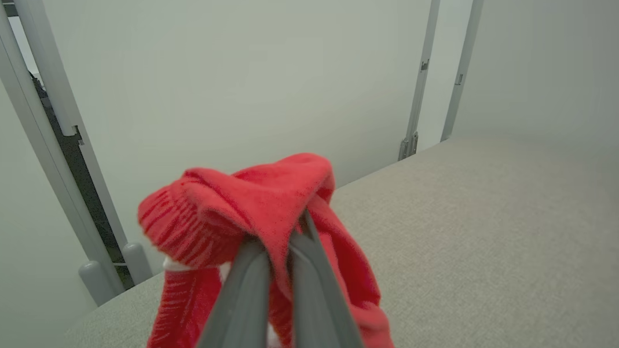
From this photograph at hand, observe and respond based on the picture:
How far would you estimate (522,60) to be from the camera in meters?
0.833

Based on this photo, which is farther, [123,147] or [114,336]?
[123,147]

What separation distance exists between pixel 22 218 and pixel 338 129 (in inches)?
29.67

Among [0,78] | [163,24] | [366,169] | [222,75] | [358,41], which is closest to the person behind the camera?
[0,78]

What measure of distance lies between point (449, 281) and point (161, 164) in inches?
20.36

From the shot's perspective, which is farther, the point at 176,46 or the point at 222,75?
the point at 222,75

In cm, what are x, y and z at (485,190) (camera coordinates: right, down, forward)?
(30.1, 2.9, 50.6)

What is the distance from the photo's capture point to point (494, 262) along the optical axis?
353 millimetres

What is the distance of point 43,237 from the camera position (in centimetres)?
43.0

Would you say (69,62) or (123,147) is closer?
(69,62)

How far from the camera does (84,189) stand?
18.08 inches

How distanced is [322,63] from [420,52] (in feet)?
1.559

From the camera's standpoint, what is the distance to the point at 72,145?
0.422 m

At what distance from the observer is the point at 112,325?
0.284 meters

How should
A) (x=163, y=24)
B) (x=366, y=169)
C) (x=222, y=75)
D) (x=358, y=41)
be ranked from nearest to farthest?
(x=163, y=24)
(x=222, y=75)
(x=358, y=41)
(x=366, y=169)

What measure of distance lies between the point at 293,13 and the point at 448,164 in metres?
0.458

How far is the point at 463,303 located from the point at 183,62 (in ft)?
1.803

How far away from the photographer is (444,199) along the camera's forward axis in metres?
0.479

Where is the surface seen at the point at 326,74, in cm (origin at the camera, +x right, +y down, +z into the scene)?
(4.1, -25.8, 75.0)

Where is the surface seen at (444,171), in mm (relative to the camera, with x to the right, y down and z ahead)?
(264, -4, 578)

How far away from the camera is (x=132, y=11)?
41.4cm

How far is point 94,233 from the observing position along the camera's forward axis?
0.495 m

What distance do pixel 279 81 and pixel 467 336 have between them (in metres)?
0.578
